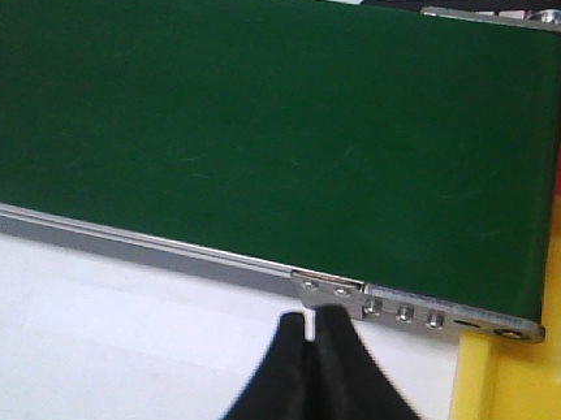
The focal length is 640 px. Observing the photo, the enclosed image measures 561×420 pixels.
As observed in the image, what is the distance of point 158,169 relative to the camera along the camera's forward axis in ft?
1.051

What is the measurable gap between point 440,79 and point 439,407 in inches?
6.60

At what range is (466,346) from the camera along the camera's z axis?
0.305 m

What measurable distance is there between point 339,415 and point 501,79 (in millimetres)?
266

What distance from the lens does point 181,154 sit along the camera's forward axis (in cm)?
32.1

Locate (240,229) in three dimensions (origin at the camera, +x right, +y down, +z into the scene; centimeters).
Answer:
(-1.9, 0.9, 30.3)

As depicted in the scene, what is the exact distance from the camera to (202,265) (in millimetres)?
377

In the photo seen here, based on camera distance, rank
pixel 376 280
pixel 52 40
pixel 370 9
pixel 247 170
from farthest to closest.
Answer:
pixel 52 40, pixel 370 9, pixel 247 170, pixel 376 280

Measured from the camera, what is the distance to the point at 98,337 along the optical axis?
0.370m

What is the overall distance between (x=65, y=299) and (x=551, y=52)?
0.977ft

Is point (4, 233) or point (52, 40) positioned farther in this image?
point (4, 233)

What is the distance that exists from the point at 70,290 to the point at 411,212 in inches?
8.18

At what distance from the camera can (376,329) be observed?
1.143 ft

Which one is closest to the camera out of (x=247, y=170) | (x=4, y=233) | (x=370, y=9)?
(x=247, y=170)

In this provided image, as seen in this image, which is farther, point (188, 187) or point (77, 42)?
point (77, 42)

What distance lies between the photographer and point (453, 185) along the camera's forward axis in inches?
11.60

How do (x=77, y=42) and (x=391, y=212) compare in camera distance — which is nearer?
(x=391, y=212)

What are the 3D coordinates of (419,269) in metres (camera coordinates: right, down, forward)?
(0.062, 0.027, 0.284)

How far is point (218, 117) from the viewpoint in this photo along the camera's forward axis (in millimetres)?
326

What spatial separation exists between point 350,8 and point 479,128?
9.6cm

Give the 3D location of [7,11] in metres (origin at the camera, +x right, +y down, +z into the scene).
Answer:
(-0.154, -0.113, 0.369)

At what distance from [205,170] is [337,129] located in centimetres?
6.9

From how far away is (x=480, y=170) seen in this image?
0.968 ft
